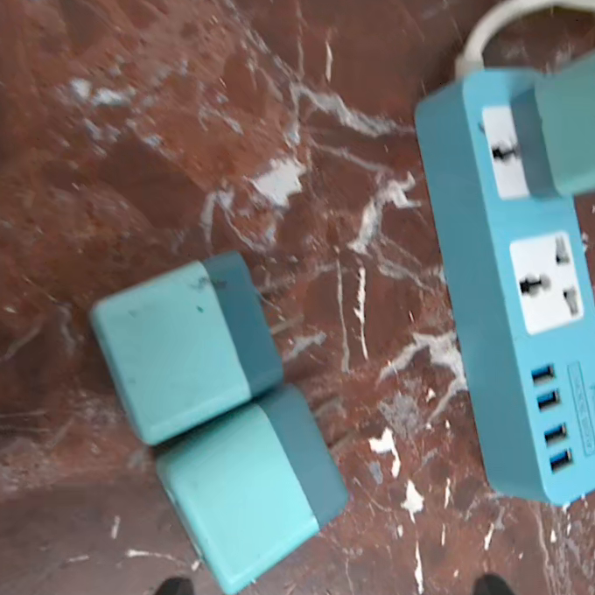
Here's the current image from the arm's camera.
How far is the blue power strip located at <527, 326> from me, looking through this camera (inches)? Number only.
8.9
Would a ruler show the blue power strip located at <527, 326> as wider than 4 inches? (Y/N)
N
